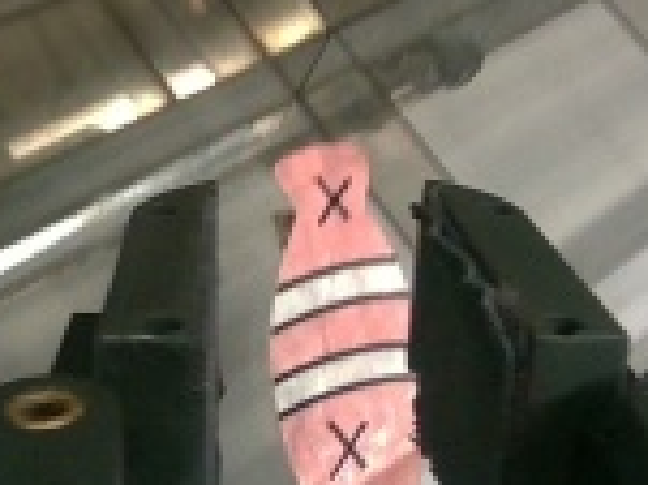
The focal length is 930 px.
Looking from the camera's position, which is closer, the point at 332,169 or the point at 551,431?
the point at 551,431

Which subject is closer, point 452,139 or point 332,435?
point 332,435

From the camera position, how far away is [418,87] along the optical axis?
0.21m

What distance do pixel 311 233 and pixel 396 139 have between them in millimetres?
80

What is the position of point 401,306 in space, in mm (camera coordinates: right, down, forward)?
(10, 9, 127)

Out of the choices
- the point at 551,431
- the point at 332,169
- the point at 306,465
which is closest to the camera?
the point at 551,431

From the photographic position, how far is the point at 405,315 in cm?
12.7

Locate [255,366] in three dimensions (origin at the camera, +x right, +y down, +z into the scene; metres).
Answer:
(-0.013, 0.023, 0.170)

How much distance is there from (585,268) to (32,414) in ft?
0.51

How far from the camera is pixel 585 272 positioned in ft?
0.66

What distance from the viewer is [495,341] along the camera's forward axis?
0.08 m

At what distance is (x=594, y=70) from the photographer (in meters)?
0.23

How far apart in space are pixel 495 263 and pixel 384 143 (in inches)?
4.71

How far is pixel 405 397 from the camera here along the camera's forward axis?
125 millimetres

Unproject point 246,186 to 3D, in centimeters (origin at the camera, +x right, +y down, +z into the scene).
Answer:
(-1.6, -1.1, 18.7)

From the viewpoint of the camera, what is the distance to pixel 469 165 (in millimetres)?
207

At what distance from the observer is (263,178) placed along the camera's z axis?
0.620 ft

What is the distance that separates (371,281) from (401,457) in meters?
0.02

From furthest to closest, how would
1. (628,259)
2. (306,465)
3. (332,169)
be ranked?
1. (628,259)
2. (332,169)
3. (306,465)

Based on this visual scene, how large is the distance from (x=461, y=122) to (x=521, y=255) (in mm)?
128

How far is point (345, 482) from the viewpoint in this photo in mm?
112
